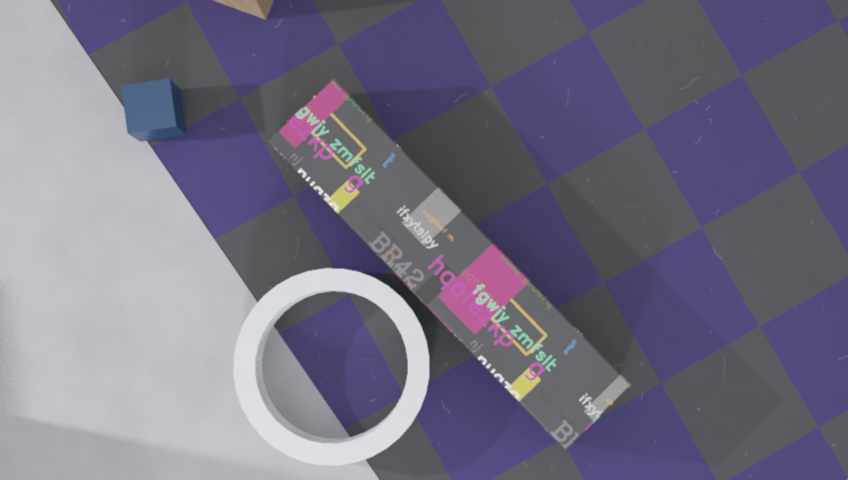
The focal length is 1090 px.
the box near column 449, row 264 depth value:
21 inches
the cube near column 153, row 110 observed depth:
22 inches
viewer distance to point column 278, row 229:
22 inches
point column 632, row 43 distance from lens:
23 inches
camera range to point column 483, row 197:
22 inches
point column 322, row 213 z-depth:
22 inches
